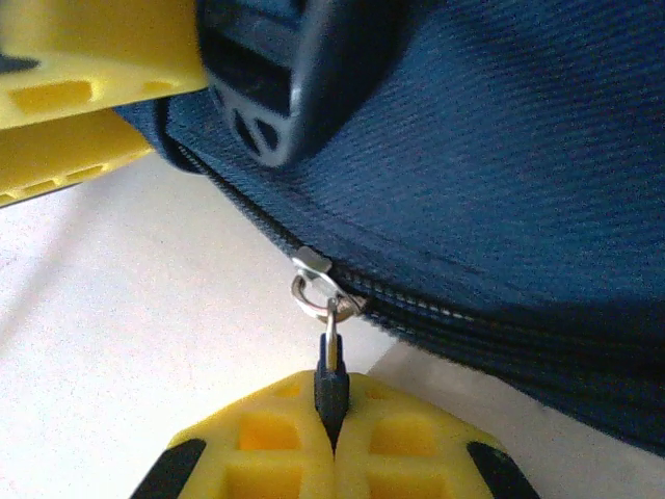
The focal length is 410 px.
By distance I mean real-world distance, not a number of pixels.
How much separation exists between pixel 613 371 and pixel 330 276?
5.3 centimetres

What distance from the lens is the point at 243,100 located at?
0.067 meters

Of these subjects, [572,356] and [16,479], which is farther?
[16,479]

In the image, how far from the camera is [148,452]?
118mm

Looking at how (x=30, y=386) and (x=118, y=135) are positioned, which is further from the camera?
(x=30, y=386)

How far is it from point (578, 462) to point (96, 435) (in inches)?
5.22

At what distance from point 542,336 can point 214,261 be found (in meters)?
0.092

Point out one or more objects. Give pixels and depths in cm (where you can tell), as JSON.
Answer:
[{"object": "small silver ring", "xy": [310, 290]}, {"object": "navy fabric", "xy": [499, 135]}, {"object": "zipper", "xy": [464, 316], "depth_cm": 7.5}]

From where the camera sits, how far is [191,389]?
117mm

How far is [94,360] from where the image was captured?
0.136 meters

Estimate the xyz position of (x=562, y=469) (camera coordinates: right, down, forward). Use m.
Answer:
(0.045, 0.042, 0.078)

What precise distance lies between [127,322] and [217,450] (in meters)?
0.089

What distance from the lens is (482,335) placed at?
75 mm

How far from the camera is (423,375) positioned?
0.302 feet

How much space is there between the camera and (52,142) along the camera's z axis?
3.74 inches

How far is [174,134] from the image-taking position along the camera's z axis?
9.9 cm

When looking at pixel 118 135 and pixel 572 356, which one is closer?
pixel 572 356

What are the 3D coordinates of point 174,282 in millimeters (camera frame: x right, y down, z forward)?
(-50, 10, 130)
